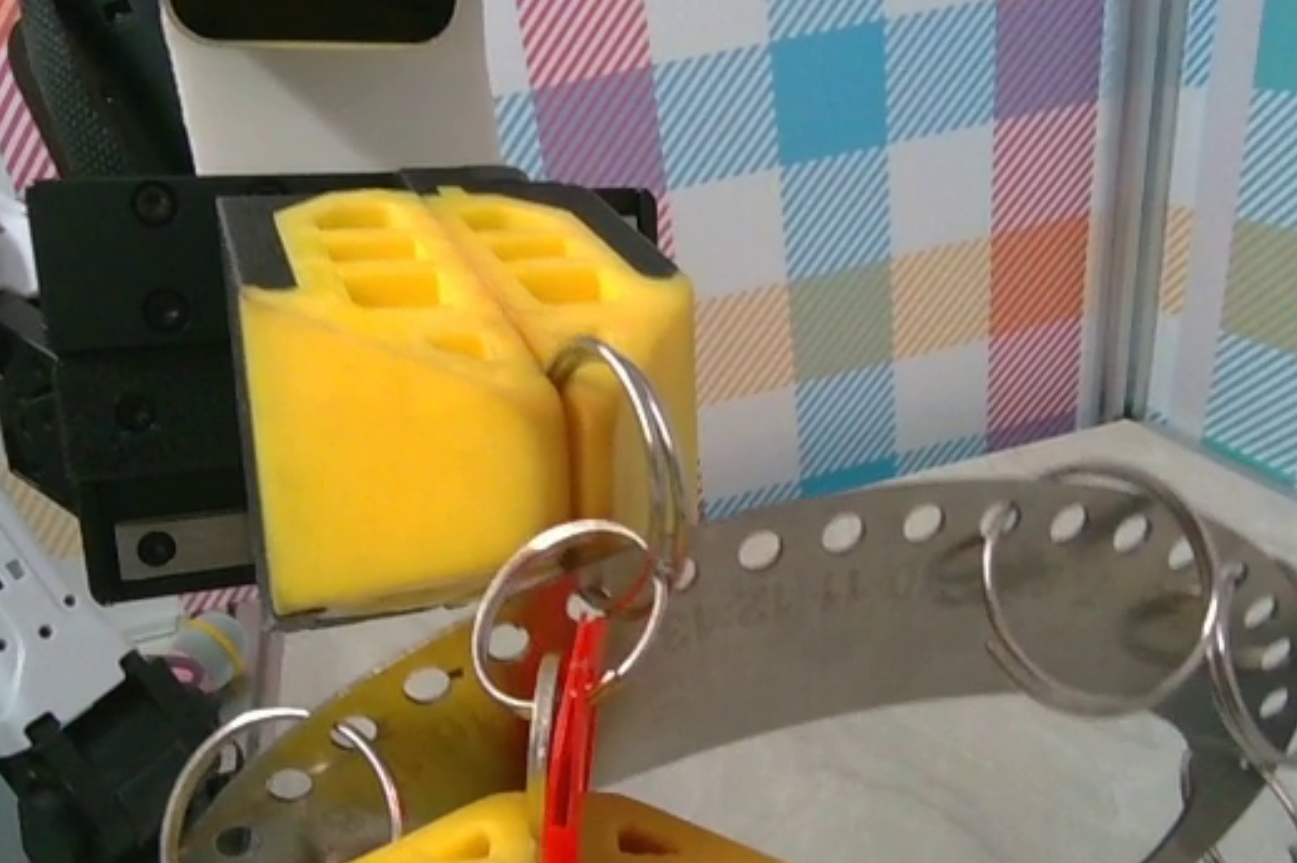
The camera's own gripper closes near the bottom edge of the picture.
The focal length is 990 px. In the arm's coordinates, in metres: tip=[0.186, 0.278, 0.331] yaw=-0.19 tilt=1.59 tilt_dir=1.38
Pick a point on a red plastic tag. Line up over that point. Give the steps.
Red plastic tag: pixel (560, 819)
Spot straight below the gripper: (560, 854)
Gap right in the image: about 0.002 m
Gap up in the image: about -0.011 m (measured parallel to the ground, though from here the point appears above the landing spot)
Image right, in the arm's axes = (cos(yaw), sin(yaw)) = (cos(-0.19), sin(-0.19)) = (0.982, -0.189)
Image up, in the arm's axes = (-sin(yaw), cos(yaw)) = (0.189, 0.982)
Move = gap right * image right + gap up * image up = 0.002 * (0.982, -0.189) + (-0.011) * (0.189, 0.982) = (0.000, -0.011) m
Target = tip + move = (0.186, 0.278) + (0.000, -0.011) = (0.186, 0.267) m
Length of the move = sqrt(0.000^2 + (-0.011)^2) = 0.011 m
Lined up before the move (within 0.02 m)? 0.011 < 0.02, so yes
